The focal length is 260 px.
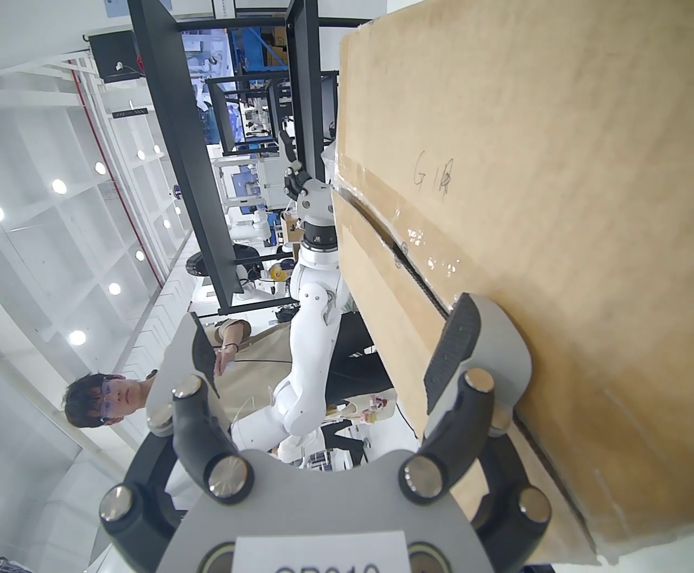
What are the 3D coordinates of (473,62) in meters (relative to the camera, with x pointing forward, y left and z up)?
(0.086, -0.045, 0.079)

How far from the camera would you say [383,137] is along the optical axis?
0.520 ft

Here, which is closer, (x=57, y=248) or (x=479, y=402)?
(x=479, y=402)

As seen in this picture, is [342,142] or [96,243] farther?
[96,243]

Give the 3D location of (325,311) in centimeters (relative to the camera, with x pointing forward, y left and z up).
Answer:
(44.6, 4.0, -4.2)

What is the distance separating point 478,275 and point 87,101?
236.71 inches

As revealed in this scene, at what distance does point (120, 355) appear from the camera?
4.033 m

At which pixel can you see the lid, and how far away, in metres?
[542,135], 0.069 metres

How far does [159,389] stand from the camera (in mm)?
78

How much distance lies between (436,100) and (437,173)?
31mm

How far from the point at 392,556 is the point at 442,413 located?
0.123ft

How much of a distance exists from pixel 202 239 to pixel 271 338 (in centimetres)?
48.6

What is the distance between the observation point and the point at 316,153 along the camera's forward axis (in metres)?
0.659

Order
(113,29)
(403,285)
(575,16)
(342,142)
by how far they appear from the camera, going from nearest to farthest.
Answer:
(575,16) → (403,285) → (342,142) → (113,29)

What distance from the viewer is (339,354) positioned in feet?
3.171

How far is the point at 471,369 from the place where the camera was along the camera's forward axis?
0.250 feet

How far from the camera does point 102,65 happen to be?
2372 mm

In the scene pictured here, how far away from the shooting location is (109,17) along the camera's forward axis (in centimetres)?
207.9
